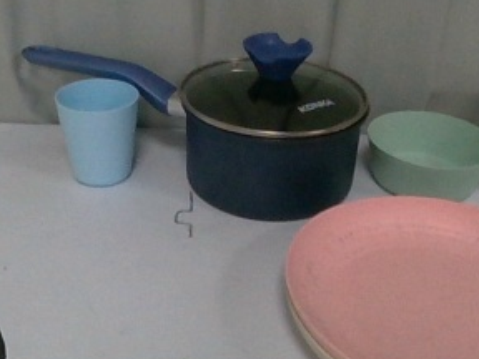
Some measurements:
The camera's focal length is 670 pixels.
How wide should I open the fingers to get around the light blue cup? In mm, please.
63 millimetres.

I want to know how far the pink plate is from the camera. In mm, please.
480 millimetres.

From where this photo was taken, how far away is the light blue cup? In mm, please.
636 millimetres.

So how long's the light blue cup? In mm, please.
102 millimetres.

